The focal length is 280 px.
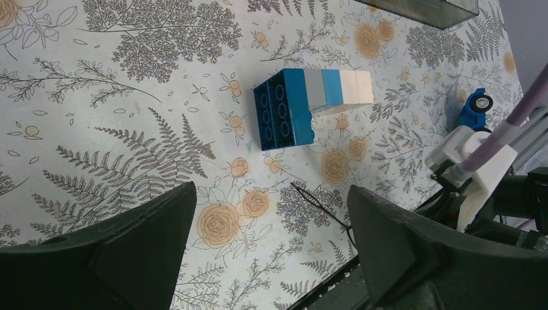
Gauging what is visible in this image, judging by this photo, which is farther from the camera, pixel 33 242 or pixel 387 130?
pixel 387 130

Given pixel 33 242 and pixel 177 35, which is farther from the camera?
pixel 177 35

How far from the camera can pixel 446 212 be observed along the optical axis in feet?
0.757

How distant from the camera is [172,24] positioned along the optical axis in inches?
9.79

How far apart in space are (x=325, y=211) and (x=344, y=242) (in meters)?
0.047

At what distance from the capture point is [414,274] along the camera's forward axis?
0.080 m

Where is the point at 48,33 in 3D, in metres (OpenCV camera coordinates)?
(-0.171, -0.094, 0.208)

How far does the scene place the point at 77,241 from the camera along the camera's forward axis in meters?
0.074

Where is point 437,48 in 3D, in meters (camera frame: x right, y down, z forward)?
(0.249, -0.169, 0.424)

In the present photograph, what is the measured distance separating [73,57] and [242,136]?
0.149 meters

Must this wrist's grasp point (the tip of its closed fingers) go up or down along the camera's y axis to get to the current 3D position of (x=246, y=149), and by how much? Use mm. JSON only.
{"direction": "up", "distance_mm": 27}

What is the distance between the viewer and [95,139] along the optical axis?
0.218 meters

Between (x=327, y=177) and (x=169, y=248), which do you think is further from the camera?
(x=327, y=177)

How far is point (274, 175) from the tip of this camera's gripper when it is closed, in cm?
13.8

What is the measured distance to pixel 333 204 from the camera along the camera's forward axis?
1.047 feet

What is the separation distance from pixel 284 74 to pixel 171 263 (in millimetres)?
165

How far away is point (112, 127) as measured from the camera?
0.223 metres

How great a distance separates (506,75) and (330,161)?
447mm

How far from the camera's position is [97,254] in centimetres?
6.8

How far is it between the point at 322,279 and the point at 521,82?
63.5cm

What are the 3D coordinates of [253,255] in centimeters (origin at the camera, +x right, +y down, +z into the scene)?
(-2.1, 9.6, 27.2)

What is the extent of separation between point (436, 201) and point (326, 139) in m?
0.129

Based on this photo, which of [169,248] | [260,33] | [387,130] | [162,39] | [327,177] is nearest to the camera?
[169,248]

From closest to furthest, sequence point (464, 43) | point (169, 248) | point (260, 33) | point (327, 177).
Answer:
point (169, 248) → point (260, 33) → point (327, 177) → point (464, 43)

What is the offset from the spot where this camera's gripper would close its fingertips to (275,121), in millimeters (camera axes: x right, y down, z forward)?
(2, -51, 100)

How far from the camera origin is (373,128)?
353mm

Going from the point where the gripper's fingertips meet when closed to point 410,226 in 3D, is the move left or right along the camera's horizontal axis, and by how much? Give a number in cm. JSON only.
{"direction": "right", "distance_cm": 4.5}
